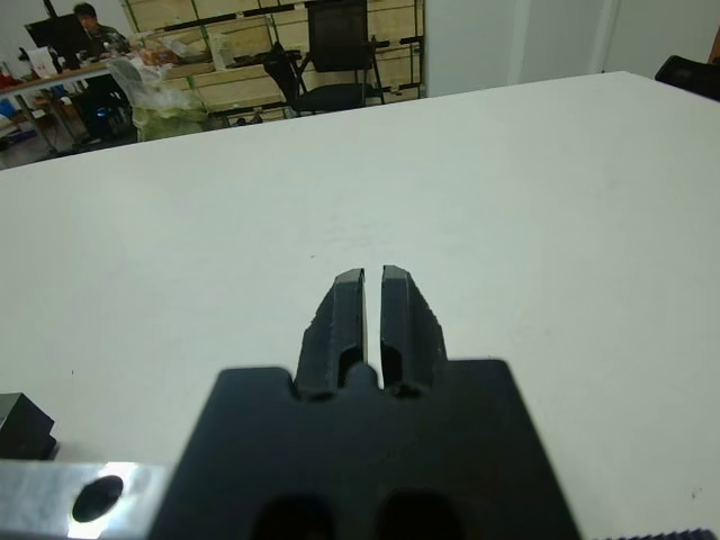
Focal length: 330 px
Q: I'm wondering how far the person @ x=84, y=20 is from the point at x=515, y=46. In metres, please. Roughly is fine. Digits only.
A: 2.74
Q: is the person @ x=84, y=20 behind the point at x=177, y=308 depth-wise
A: Yes.
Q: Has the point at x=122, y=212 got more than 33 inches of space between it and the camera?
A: No.
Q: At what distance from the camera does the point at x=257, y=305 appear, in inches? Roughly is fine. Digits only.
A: 8
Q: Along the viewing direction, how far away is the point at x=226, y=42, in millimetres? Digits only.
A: 1923
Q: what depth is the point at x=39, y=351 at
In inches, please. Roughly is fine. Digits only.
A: 8
